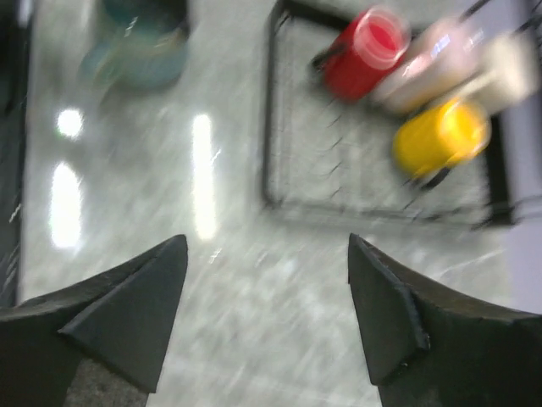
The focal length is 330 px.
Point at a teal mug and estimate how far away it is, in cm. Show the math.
Pixel: (140, 52)
Edges: (98, 41), (187, 47)
Span in the image = √((187 − 98)² + (47 − 41)²) = 89 px
Physical span ≈ 9.2 cm
Depth = focal length × physical span ÷ span in the image = 330 × 9.2 ÷ 89 = 34.1 cm
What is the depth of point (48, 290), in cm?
34.1
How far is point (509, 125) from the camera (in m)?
0.556
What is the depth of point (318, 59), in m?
0.436
